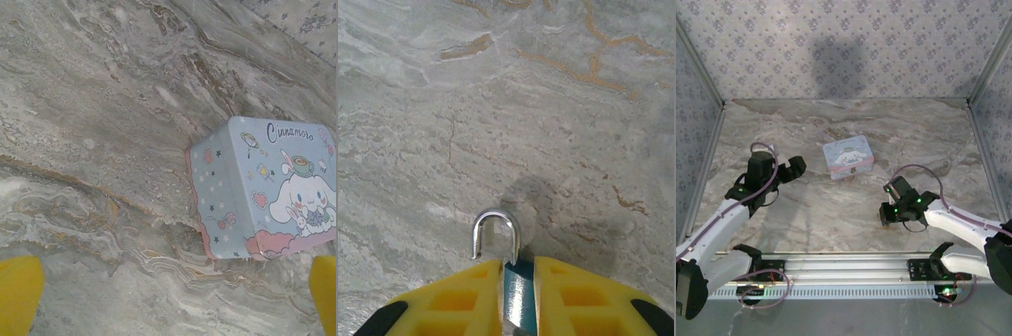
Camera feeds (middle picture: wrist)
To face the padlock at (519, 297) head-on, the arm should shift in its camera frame down.
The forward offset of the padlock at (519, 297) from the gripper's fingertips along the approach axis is 0.8 cm.
